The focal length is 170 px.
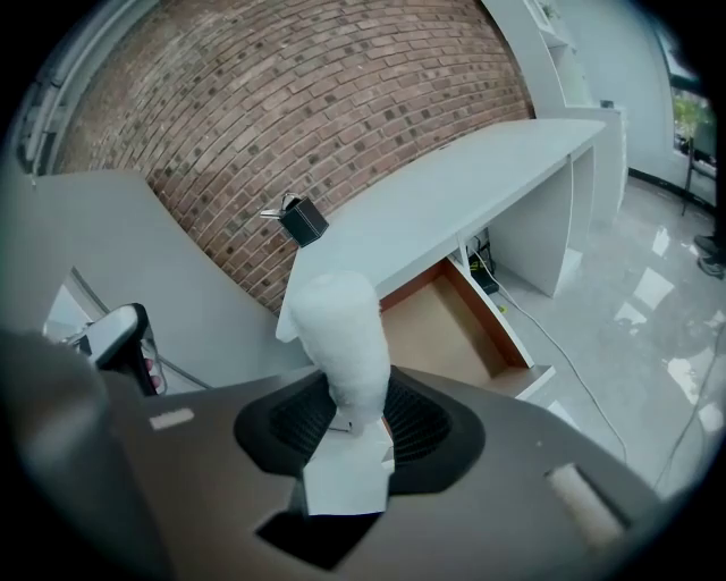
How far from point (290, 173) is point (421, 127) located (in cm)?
61.7

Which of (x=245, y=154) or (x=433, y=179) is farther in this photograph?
(x=245, y=154)

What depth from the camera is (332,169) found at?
62.8cm

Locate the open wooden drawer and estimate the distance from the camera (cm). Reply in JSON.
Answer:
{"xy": [445, 323], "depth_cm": 39.0}

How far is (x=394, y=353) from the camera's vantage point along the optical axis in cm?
40.9

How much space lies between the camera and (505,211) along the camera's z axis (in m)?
0.648

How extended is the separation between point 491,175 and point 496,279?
83.2cm

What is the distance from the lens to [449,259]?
33.8 cm

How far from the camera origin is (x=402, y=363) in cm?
39.1

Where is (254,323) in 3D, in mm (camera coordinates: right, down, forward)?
(-458, 173, 639)

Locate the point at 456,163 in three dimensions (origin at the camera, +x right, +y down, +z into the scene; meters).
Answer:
(0.260, -0.334, 0.391)

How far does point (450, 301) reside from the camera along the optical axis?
0.403 m

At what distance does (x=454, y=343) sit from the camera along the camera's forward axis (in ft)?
1.194

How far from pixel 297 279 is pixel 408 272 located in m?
0.237

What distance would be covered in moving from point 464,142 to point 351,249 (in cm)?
72.8

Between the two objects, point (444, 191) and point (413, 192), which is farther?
point (413, 192)

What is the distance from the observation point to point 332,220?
585 millimetres

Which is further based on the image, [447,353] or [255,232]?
[255,232]
